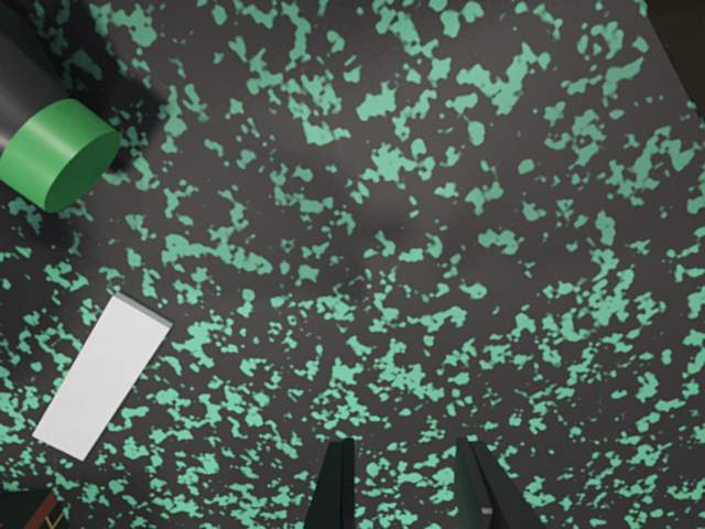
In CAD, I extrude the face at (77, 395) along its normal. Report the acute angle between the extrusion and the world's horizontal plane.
90 degrees
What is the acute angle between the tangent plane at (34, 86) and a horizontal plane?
72 degrees
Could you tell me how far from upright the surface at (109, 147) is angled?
0 degrees
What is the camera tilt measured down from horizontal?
67 degrees
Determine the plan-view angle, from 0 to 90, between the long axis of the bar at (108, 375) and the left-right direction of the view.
54 degrees
